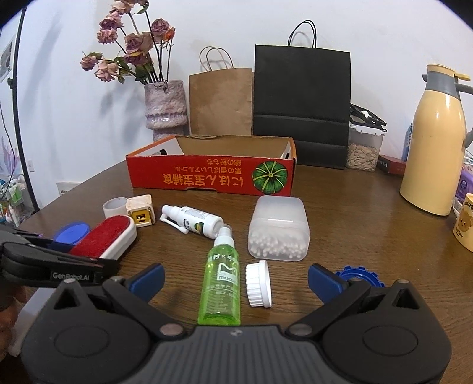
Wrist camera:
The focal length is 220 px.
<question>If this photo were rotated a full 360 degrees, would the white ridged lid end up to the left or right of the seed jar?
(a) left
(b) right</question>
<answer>a</answer>
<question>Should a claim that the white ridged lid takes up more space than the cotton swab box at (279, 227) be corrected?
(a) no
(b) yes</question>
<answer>b</answer>
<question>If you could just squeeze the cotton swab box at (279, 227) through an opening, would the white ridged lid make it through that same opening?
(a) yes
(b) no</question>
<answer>a</answer>
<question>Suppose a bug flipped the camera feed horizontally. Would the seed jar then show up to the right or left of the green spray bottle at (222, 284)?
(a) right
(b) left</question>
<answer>b</answer>
